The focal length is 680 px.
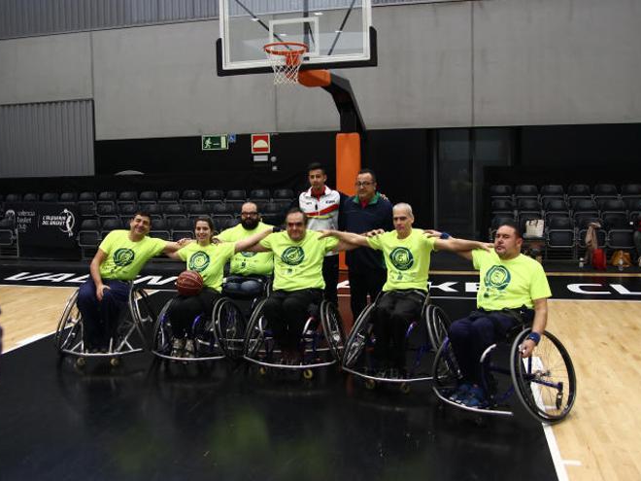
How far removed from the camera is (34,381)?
4633mm

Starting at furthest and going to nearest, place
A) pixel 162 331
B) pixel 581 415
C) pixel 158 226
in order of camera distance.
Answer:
pixel 158 226, pixel 162 331, pixel 581 415

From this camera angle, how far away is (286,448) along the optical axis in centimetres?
345

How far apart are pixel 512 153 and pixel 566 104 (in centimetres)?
122

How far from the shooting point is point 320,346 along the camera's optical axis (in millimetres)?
5420

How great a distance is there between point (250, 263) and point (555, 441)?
2.76 metres

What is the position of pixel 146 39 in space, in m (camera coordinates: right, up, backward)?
(-3.42, 3.94, -13.22)

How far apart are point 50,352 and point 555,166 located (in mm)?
8609

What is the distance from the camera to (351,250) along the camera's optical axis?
5.07 m

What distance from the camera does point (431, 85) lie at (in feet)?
39.9

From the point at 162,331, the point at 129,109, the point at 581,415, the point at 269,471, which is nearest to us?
the point at 269,471

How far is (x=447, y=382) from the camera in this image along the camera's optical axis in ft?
14.1

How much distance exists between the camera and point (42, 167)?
13.8m

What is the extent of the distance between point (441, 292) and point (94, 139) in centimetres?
856

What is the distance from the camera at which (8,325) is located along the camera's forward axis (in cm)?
646

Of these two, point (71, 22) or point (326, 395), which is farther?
point (71, 22)

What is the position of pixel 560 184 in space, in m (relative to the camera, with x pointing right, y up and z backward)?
(3.95, 0.93, -11.27)

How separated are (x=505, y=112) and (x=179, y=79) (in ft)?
20.2

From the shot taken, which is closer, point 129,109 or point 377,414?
point 377,414

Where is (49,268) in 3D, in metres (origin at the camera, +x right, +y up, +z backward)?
(-4.21, -0.44, -10.43)

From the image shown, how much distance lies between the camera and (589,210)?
10.6 meters

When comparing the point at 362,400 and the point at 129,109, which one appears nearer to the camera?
the point at 362,400

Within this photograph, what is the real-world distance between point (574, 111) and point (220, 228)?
6.39 meters
